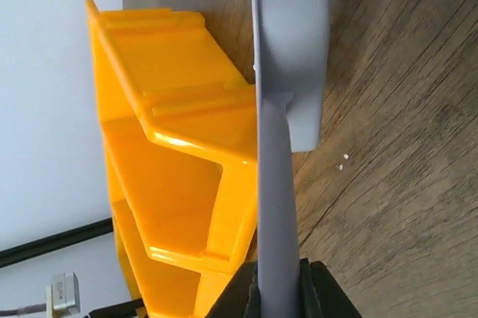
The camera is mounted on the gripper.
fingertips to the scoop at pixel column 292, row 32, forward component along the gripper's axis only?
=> about 4.8 cm
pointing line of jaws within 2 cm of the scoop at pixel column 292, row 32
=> no
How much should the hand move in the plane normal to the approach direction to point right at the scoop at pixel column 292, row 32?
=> right 0.3 cm / up 5.5 cm
